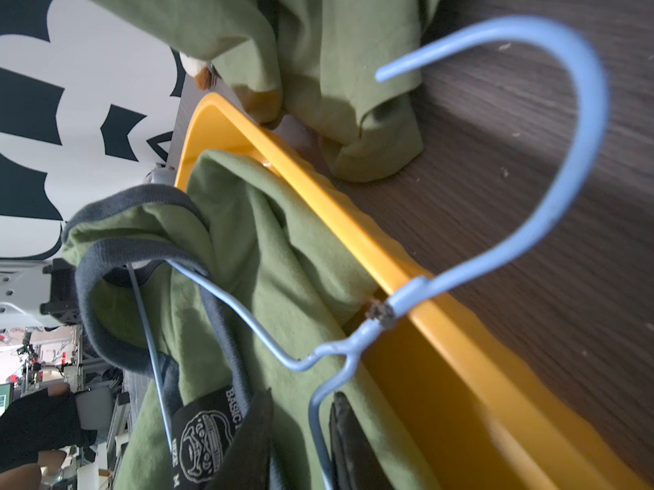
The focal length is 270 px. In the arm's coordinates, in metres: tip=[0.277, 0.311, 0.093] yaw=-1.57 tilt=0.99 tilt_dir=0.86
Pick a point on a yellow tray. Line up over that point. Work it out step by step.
Yellow tray: pixel (452, 358)
Where the gripper would land: (356, 386)
Error right in the picture ≈ 0.046 m
Error up in the picture ≈ 0.022 m
Picture right, in the arm's axes = (cos(yaw), sin(yaw)) = (cos(-1.57), sin(-1.57)) = (0.001, -1.000)
Picture up, in the arm's axes = (-sin(yaw), cos(yaw)) = (1.000, 0.001)
Move = error right · picture right + error up · picture up = 0.046 · (0.001, -1.000) + 0.022 · (1.000, 0.001) = (0.022, -0.046) m
Goal = tip + move = (0.277, 0.311) + (0.022, -0.046) = (0.299, 0.265) m
Length of the move = √(0.022² + (-0.046)²) = 0.051 m
Lined up already (within 0.02 m)? 0.051 ≥ 0.02, so no
